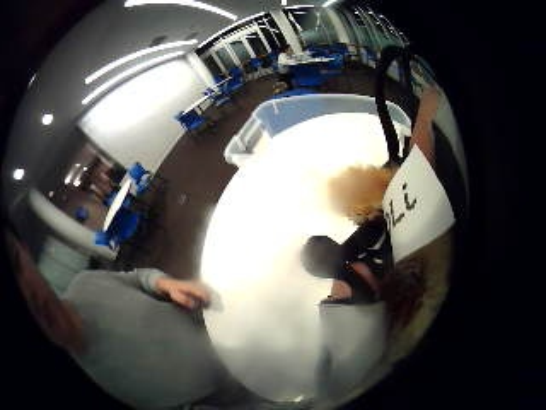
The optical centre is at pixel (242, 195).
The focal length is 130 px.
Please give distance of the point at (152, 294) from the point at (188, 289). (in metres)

0.197 m

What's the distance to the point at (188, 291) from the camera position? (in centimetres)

27.6 cm

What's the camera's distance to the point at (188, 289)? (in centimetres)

27.8 cm

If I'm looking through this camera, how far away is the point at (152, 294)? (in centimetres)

32.2 cm

